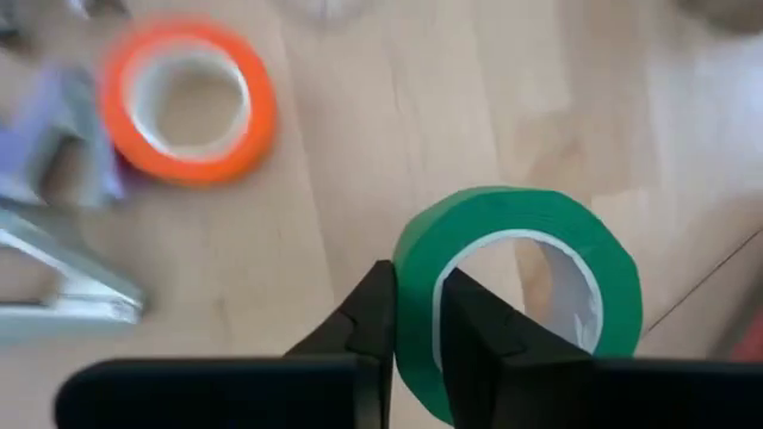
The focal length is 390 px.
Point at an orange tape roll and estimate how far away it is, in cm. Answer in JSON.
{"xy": [171, 47], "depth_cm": 14.3}
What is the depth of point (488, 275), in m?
0.198
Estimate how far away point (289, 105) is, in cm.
17.4
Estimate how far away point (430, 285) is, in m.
0.093
